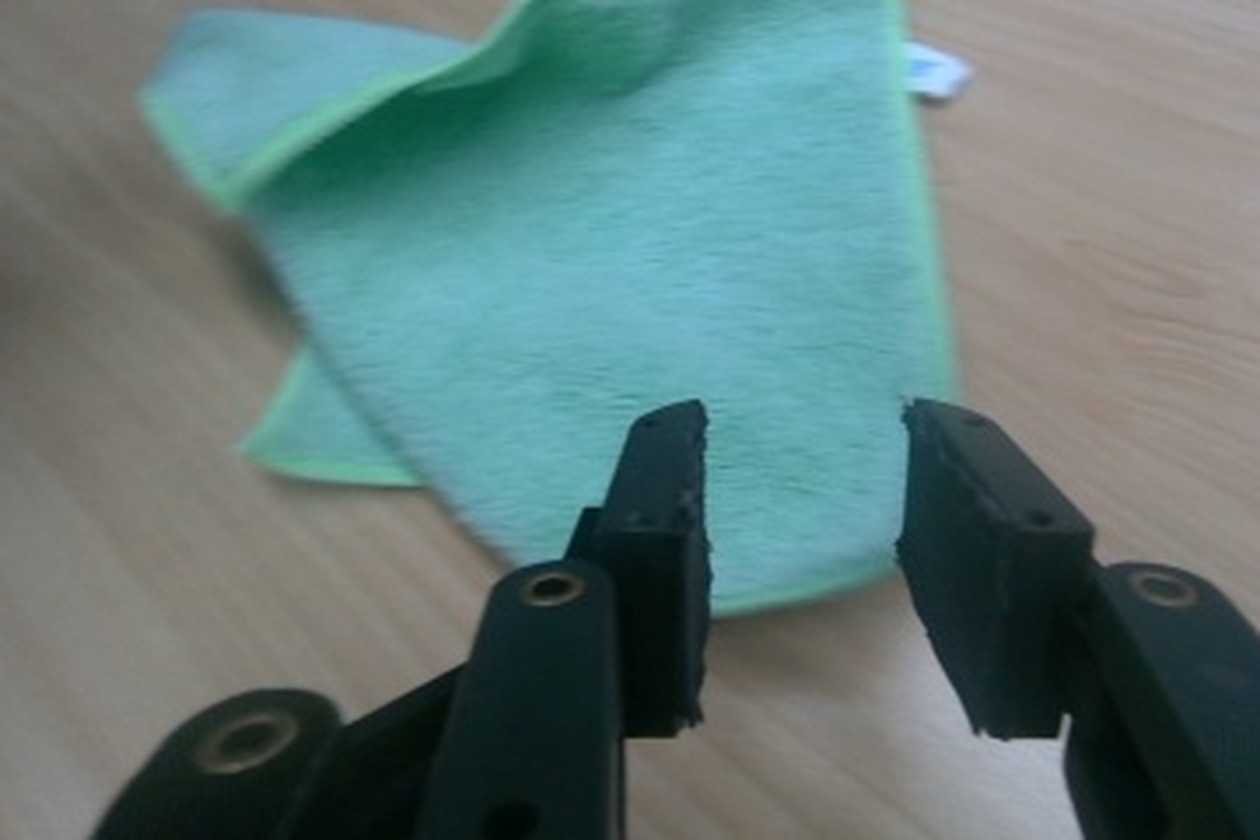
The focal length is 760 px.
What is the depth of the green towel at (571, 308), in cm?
21.8
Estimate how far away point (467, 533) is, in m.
0.19
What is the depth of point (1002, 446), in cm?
9.0
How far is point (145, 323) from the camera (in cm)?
23.7
